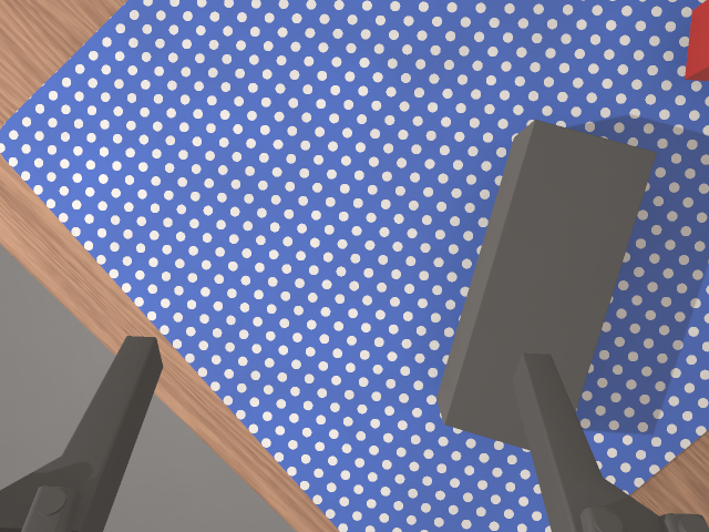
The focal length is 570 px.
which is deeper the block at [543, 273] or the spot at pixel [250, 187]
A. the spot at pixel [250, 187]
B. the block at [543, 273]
A.
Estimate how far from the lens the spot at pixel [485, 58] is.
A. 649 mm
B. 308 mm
B.
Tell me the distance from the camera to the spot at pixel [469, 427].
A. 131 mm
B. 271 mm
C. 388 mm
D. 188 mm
B.
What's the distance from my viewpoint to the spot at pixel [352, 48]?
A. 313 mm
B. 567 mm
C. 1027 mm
A.
